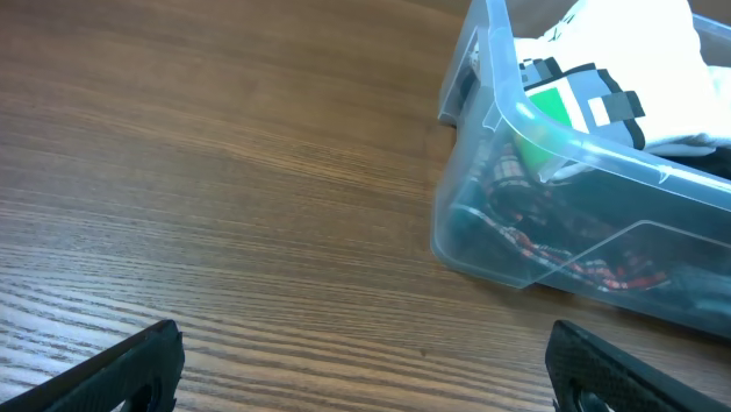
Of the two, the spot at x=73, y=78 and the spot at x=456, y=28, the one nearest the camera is the spot at x=73, y=78.
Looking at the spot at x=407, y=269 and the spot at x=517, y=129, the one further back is the spot at x=407, y=269.
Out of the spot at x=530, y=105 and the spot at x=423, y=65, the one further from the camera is the spot at x=423, y=65.
